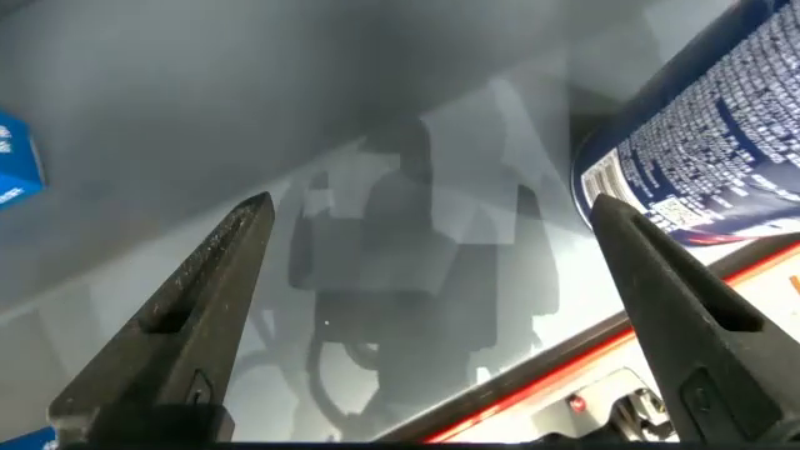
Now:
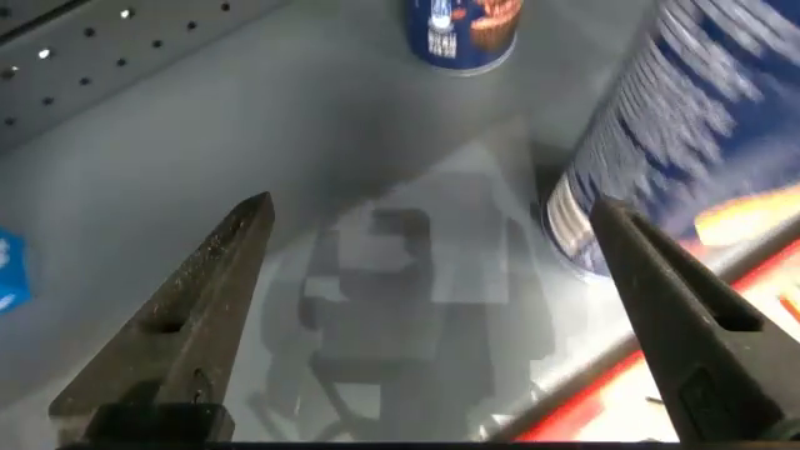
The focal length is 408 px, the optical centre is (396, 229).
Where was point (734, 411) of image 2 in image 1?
on the gripper
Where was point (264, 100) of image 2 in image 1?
out of view
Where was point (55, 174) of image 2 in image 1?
[61, 54]
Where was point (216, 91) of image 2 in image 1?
out of view
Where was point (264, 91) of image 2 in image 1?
out of view
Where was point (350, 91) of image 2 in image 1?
out of view
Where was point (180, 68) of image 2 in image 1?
out of view
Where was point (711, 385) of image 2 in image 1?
on the gripper
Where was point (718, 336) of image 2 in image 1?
on the gripper
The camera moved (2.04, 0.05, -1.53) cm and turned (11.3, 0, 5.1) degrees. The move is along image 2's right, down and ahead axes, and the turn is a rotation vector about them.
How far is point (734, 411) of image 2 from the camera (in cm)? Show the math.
Same point in image 1: it moves with the camera, so can't triangulate
Depth ≈ 7.0 cm
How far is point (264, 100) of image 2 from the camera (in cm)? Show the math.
Same point in image 1: out of view, so can't triangulate
Depth ≈ 22.6 cm
